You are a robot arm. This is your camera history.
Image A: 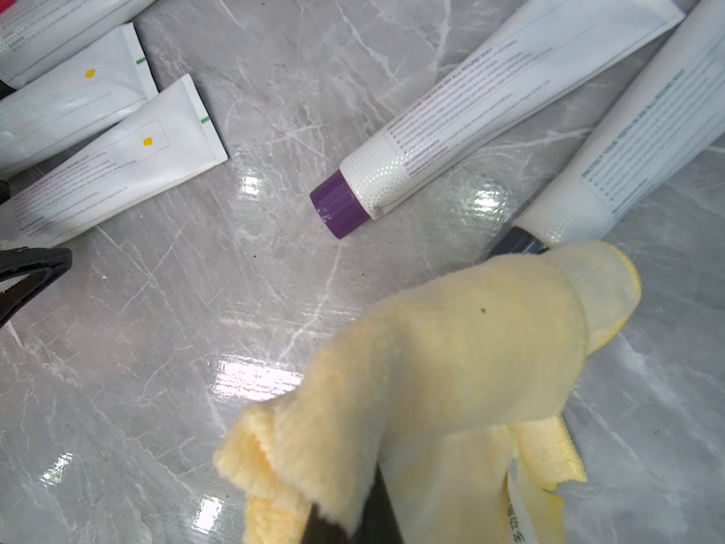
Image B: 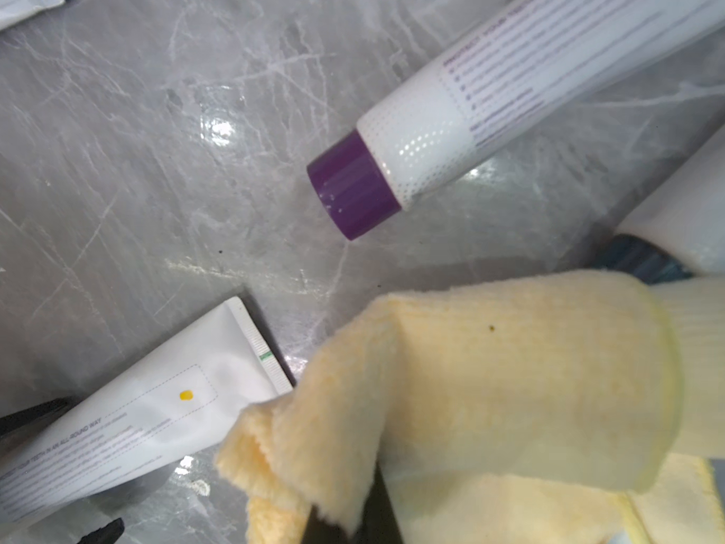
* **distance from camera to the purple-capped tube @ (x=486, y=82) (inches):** 3.7
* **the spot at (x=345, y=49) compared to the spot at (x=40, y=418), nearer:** spot at (x=345, y=49)
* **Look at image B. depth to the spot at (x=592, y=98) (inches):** 4.5
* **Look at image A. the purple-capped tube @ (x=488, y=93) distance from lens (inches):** 6.1
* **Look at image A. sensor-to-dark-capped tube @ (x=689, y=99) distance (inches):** 5.9
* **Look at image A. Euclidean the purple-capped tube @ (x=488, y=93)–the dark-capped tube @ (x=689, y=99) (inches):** 3.2
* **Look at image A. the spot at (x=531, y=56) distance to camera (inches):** 6.3
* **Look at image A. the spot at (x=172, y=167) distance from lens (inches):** 8.1
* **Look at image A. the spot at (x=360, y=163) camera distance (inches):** 6.3
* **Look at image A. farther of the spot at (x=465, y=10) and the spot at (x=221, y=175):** spot at (x=221, y=175)
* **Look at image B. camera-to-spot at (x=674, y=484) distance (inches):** 4.7
